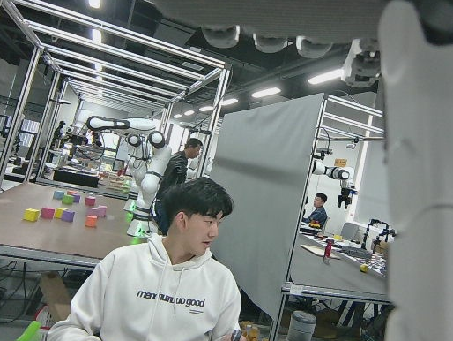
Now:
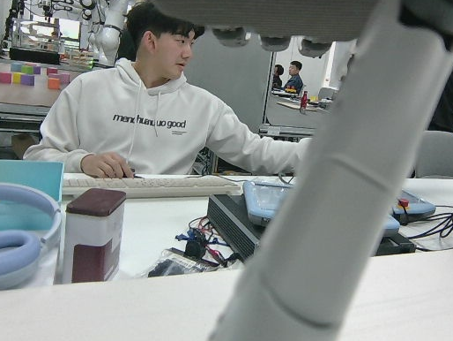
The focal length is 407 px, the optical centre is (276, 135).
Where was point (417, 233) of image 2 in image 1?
out of view
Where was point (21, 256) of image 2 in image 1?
out of view
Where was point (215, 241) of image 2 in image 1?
out of view
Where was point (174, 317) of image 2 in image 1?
out of view
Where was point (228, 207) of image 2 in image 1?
out of view
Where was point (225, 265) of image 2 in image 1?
out of view
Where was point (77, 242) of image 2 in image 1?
out of view
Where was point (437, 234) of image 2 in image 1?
out of view
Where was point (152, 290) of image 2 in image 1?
out of view
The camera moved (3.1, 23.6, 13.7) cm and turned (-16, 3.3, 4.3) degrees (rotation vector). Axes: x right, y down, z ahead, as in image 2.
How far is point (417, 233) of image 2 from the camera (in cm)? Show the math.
In image 1: out of view, so can't triangulate
Estimated depth: about 101.7 cm
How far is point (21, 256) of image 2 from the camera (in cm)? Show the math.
In image 1: out of view, so can't triangulate
Estimated depth: about 46.2 cm
